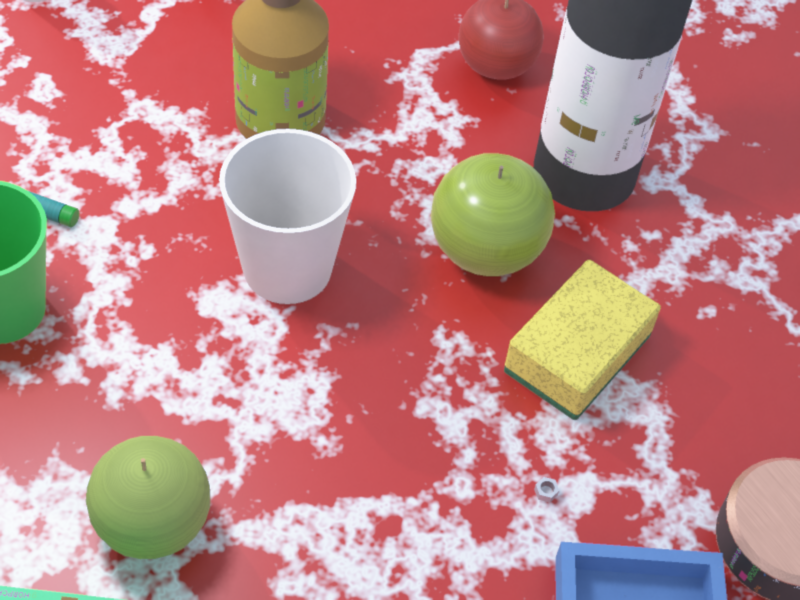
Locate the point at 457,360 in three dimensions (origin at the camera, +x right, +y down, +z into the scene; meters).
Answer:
(0.038, 0.040, 0.937)

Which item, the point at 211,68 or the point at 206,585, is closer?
the point at 206,585

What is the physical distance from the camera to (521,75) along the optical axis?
109.6cm

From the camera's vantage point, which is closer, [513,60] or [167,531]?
[167,531]

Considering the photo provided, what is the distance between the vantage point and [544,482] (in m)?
0.882

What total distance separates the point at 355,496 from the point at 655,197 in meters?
0.328

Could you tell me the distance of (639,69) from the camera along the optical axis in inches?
35.69

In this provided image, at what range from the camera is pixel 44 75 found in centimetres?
106.1

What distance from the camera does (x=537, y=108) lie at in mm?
1076

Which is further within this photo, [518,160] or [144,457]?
[518,160]

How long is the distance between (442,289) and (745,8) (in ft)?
1.274

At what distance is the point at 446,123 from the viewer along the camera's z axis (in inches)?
41.76

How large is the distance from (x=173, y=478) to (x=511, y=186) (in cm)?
29.3

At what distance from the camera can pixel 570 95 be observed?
944 mm

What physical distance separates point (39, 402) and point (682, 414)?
1.345 ft

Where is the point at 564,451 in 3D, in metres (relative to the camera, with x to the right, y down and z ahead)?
(0.104, 0.096, 0.902)

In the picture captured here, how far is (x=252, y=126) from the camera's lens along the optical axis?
102.1 centimetres
